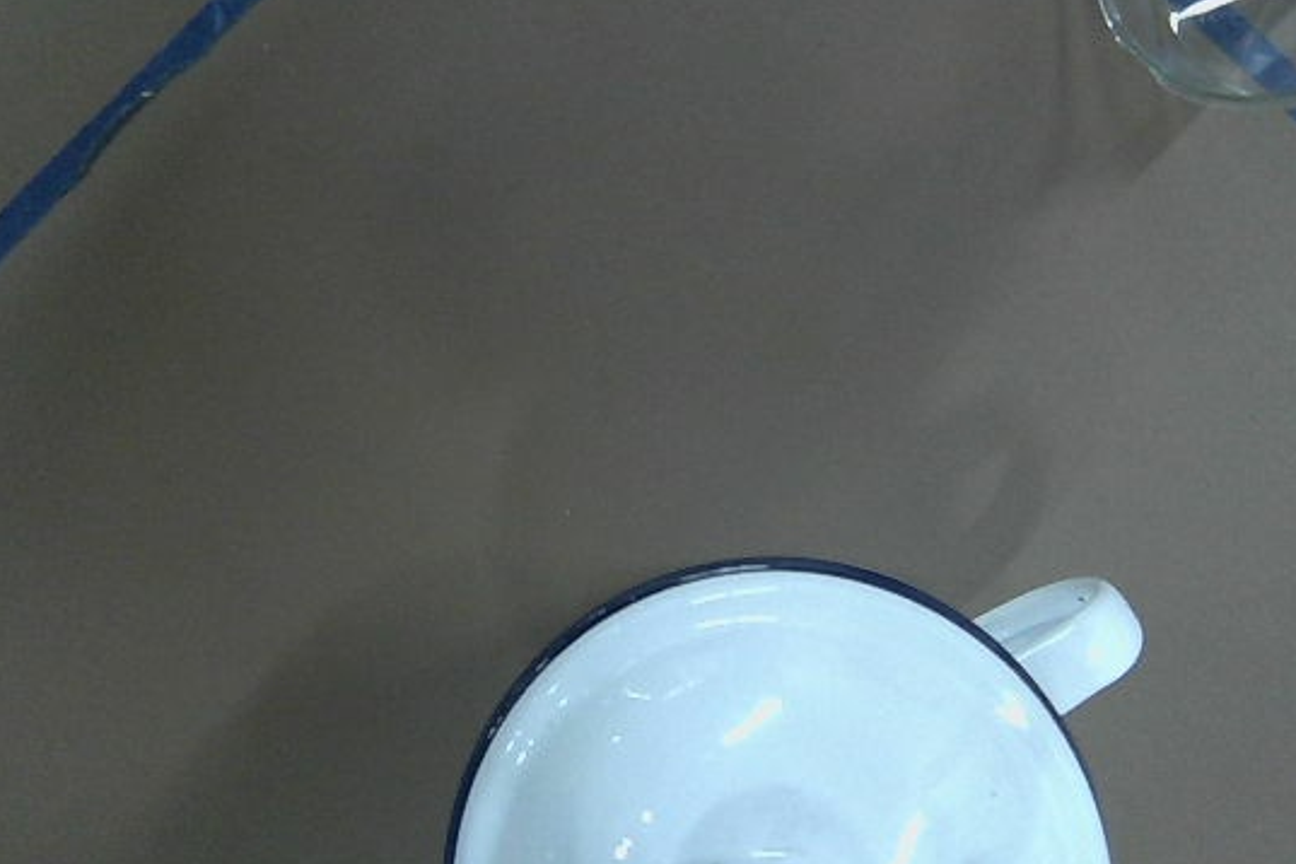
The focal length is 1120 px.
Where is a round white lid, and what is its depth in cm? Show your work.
Location: (783, 800)
Edge pixels: (459, 794), (1094, 794)
Apparent span = 1094 − 459 = 635 px
Actual span ≈ 10.2 cm
Distance from the camera = focal length × actual span / apparent span = 1120 × 10.2 / 635 = 18.0 cm
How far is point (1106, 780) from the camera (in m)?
0.280
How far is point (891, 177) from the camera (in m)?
0.288
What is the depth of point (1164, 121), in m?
0.285
